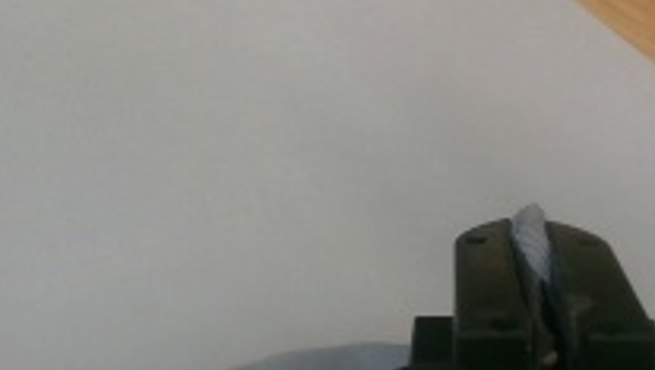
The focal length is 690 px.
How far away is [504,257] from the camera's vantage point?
97 mm

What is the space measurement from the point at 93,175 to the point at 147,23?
0.215 feet

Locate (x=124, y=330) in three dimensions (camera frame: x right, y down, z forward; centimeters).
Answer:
(-5.5, 4.1, 20.4)

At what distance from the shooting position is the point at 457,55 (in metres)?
0.249

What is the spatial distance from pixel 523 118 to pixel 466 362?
169 mm

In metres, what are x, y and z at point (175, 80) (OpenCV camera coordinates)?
(-0.050, -0.035, 0.253)

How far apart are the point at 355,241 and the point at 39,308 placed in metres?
0.091

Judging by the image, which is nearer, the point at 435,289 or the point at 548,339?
the point at 548,339

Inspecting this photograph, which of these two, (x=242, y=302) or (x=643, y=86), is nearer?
(x=242, y=302)

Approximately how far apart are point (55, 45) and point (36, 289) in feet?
0.311

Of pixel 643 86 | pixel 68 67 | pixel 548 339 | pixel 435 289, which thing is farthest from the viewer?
pixel 68 67

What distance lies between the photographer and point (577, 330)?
74 mm

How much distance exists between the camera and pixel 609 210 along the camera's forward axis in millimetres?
209

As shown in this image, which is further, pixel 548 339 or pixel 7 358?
pixel 7 358

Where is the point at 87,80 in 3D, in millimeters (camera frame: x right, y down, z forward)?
(-79, -35, 257)

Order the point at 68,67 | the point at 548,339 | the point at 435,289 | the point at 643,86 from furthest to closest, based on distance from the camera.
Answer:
the point at 68,67 > the point at 643,86 > the point at 435,289 > the point at 548,339

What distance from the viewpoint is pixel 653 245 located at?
201mm

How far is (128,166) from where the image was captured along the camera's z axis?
0.772 ft

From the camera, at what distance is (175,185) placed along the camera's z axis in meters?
0.230

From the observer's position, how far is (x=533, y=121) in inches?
9.06

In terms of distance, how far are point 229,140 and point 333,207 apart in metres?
0.043

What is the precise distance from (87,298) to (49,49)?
3.96 inches

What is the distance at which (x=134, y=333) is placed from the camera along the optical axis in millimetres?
203
